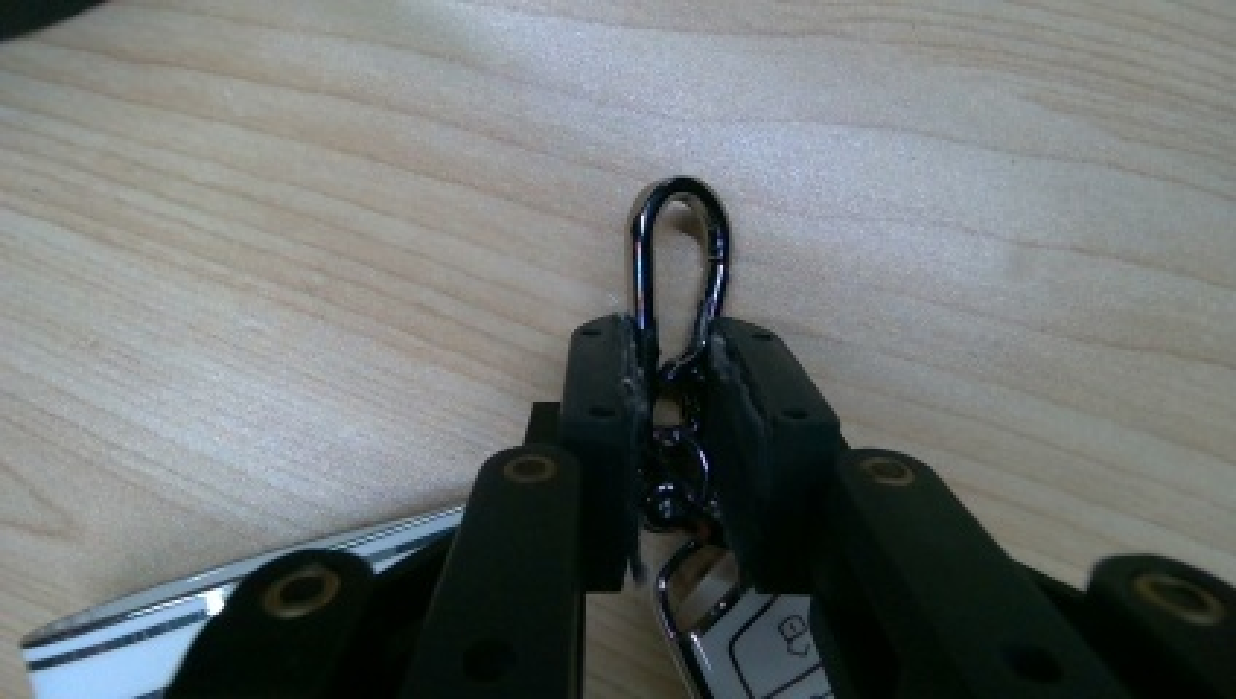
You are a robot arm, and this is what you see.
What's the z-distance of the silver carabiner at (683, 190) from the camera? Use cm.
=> 11.0 cm
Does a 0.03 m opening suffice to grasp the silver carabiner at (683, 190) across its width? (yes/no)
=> yes
